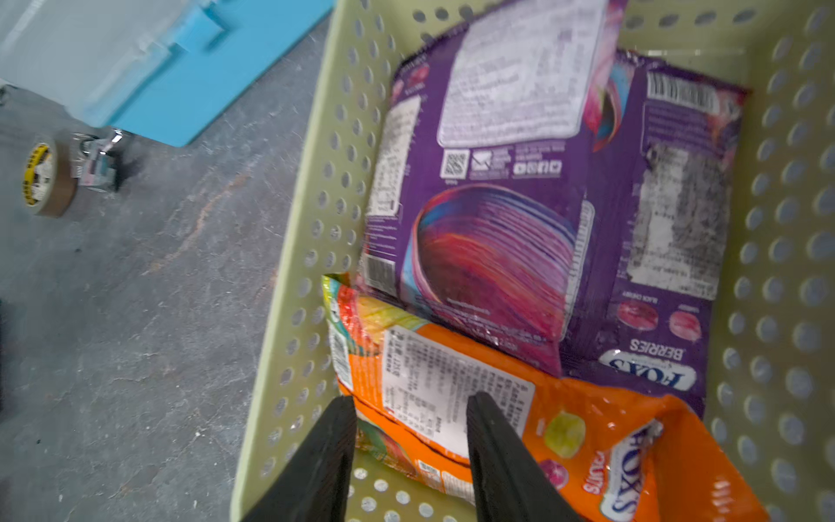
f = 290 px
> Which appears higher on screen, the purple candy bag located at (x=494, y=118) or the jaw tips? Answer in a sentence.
The purple candy bag located at (x=494, y=118) is higher in the image.
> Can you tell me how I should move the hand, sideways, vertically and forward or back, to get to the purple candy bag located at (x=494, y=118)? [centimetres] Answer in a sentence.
In gripper coordinates, the offset from the fingertips to the purple candy bag located at (x=494, y=118) is 3.3 cm right, 8.0 cm up and 6.7 cm forward.
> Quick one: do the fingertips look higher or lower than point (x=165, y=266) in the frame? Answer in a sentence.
In the frame, the fingertips appear lower than point (x=165, y=266).
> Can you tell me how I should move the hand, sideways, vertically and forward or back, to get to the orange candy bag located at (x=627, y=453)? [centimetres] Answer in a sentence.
In gripper coordinates, the offset from the fingertips to the orange candy bag located at (x=627, y=453) is 7.0 cm right, 1.0 cm down and 0.4 cm back.
